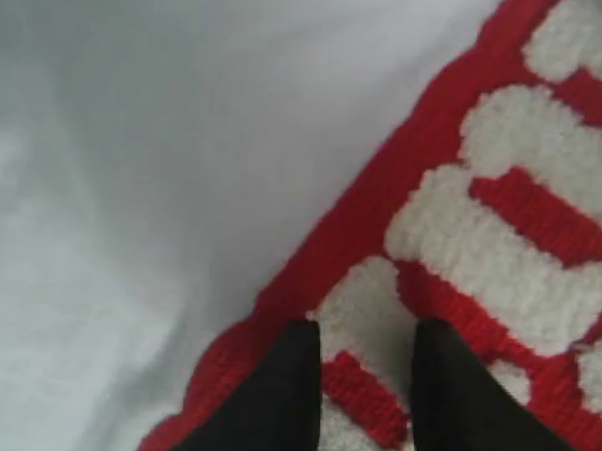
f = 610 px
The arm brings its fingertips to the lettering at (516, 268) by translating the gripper 2.9 cm to the right, 1.9 cm up and 0.0 cm forward.
